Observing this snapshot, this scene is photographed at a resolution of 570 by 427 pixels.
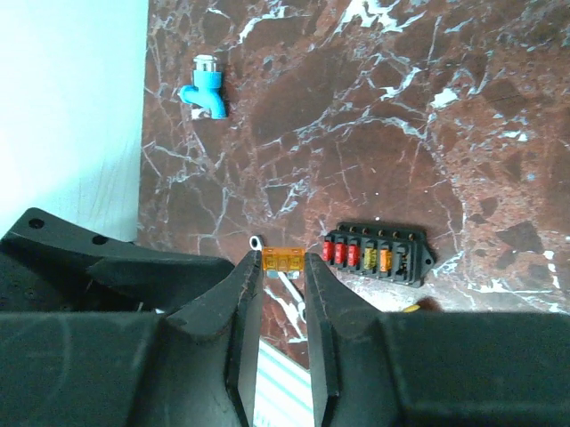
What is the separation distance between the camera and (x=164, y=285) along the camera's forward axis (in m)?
0.20

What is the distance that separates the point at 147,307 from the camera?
21.3 cm

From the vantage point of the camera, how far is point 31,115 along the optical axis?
58.7 cm

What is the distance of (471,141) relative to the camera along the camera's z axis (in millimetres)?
281

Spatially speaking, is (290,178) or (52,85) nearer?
(290,178)

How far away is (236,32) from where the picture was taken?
0.47 m

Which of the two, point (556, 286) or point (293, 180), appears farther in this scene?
point (293, 180)

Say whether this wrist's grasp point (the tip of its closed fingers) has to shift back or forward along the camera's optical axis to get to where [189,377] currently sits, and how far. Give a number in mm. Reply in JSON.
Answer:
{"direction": "back", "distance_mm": 97}

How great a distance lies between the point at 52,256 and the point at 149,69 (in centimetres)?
56.8

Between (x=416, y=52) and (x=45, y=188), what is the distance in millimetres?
657

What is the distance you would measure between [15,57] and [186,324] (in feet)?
2.24

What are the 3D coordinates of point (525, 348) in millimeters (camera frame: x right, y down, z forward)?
(22, 12, 32)

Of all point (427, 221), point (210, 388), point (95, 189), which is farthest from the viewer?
point (95, 189)

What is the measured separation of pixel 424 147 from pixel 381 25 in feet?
0.41

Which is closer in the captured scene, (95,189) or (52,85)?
(52,85)

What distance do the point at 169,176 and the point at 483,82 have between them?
506 mm

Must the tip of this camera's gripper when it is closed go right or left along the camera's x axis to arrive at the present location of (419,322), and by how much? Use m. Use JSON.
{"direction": "right", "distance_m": 0.020}

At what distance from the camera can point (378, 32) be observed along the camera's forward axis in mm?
330

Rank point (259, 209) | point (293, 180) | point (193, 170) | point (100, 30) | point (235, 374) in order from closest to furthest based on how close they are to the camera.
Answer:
point (235, 374), point (293, 180), point (259, 209), point (193, 170), point (100, 30)

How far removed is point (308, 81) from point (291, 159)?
0.09 m

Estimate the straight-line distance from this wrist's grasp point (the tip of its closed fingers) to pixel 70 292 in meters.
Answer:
0.13

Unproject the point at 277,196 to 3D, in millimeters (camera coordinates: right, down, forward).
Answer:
(-13, -25, 437)

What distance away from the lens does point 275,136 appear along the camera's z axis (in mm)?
433

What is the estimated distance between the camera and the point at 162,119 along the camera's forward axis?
0.63 meters

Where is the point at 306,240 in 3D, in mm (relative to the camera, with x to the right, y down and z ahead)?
(23, 28, 409)

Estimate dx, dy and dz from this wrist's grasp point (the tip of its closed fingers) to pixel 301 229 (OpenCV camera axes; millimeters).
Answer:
(22, -3, 265)

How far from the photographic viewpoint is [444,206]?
0.30 meters
